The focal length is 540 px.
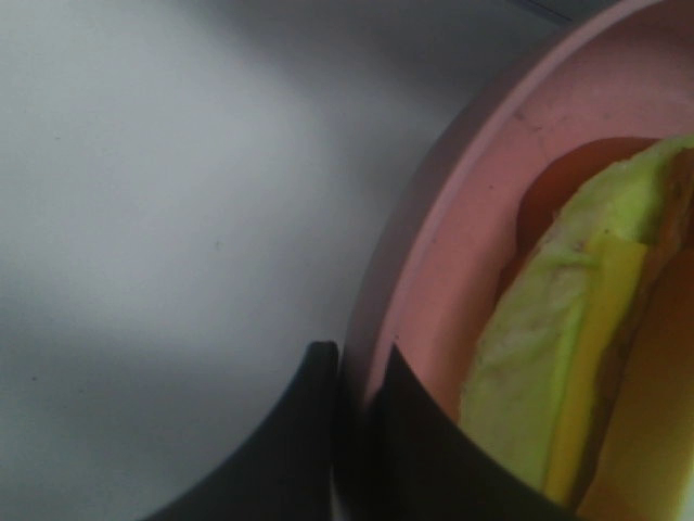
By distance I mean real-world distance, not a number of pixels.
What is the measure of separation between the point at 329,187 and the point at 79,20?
0.119 meters

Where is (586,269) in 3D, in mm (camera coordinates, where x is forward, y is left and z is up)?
(123, -54, -7)

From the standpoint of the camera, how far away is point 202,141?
0.734 feet

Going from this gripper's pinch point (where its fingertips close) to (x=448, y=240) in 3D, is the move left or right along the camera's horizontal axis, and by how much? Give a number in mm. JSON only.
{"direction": "right", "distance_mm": 24}

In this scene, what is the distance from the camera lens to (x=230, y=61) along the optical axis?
22.5 centimetres

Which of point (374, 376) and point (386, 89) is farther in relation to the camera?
point (386, 89)

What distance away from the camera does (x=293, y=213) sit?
24.9cm

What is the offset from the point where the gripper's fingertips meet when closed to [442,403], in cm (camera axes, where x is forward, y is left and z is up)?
(1.3, -2.3, -0.9)

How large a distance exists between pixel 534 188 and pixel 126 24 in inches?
6.35

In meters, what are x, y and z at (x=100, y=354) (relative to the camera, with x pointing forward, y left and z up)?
(0.213, 0.096, -0.045)

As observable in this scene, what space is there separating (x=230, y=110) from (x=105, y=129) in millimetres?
49

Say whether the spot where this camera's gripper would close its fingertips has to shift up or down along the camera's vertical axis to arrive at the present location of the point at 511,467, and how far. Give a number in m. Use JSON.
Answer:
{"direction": "down", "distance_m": 0.020}

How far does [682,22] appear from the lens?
0.427 feet

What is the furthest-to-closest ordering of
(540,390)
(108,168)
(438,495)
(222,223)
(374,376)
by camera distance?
1. (222,223)
2. (108,168)
3. (540,390)
4. (374,376)
5. (438,495)

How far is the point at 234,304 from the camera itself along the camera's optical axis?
238 millimetres

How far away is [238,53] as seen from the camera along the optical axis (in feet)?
0.742

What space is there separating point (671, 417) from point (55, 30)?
0.218 meters

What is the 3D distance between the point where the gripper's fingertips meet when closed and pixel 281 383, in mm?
143

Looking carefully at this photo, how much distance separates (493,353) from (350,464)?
50 mm

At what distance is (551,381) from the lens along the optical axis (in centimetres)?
12.1

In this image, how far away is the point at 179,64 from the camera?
21.5 centimetres

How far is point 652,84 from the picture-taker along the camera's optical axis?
0.464ft

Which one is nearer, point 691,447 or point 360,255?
point 691,447

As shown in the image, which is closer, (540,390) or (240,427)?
(540,390)

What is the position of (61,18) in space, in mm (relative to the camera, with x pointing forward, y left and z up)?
(194, 101, 78)

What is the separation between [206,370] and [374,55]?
164mm

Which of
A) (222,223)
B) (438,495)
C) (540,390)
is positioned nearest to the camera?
(438,495)
